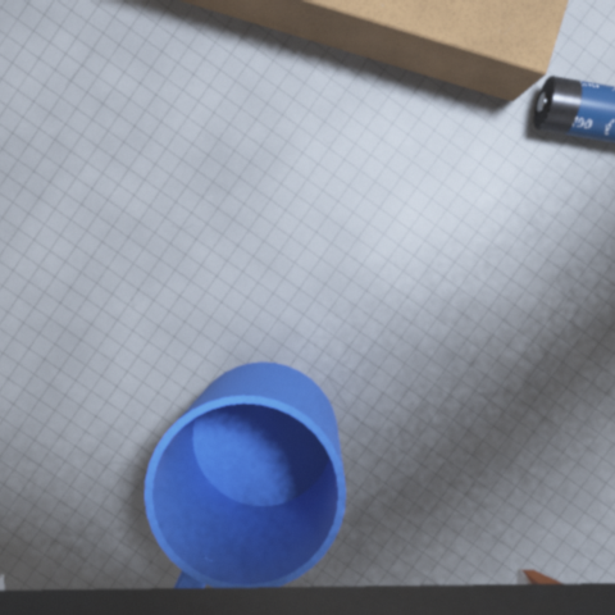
From the current fingertip position, the battery located at (595, 110) is reached by moving 14.5 centimeters to the right, 14.2 centimeters up and 17.8 centimeters forward.
The approach depth from the fingertips to the mug located at (249, 481) is about 20.4 centimeters.
Along where the gripper points, the separation between its tips and the spot at pixel (200, 83) is 20.5 centimeters.
Centering the claw on the spot at pixel (200, 83) means moving it 4.6 centimeters to the left and 16.1 centimeters up.
To point right at the spot at pixel (561, 268), I need to shift 14.1 centimeters to the right and 6.7 centimeters up.
For alignment with the mug located at (249, 481), the direction of travel is left.
